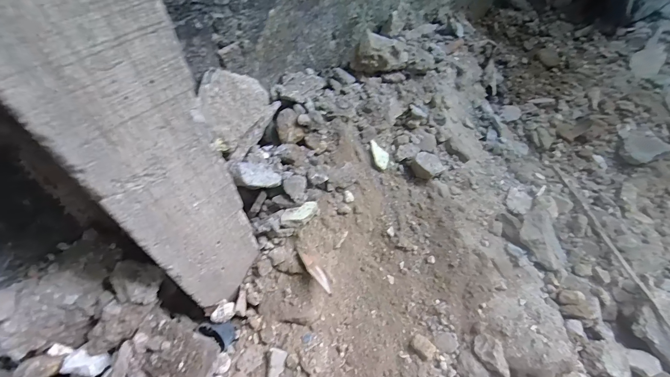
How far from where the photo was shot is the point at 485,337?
52.6 cm

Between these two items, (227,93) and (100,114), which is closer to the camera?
(100,114)

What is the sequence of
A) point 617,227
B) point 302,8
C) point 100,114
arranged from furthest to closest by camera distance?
point 617,227 > point 302,8 > point 100,114

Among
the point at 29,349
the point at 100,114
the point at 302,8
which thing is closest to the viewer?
the point at 100,114

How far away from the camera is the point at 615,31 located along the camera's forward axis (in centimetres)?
99.2

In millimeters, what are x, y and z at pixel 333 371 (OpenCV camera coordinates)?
(-2, 286, 516)

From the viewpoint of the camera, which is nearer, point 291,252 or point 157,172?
point 157,172

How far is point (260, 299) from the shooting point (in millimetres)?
545

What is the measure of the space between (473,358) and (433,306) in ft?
0.309

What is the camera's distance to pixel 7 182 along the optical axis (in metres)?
0.372

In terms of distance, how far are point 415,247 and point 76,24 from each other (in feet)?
1.797

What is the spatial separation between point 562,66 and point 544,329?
34.05 inches

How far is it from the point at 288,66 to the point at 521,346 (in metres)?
0.602

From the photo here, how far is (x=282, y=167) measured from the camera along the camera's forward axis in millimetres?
554

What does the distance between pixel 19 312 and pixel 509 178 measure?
835 millimetres

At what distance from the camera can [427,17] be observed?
0.856 m

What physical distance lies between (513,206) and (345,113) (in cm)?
38.8

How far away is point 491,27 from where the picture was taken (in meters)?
1.105

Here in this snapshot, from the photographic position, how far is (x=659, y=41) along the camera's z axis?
96.4 cm

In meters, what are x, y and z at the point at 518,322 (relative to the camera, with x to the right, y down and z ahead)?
(0.297, 0.217, 0.536)

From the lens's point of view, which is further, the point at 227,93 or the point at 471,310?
the point at 471,310

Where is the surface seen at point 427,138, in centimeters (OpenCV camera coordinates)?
(18.2, -9.8, 64.6)

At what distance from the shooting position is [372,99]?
60.0 cm
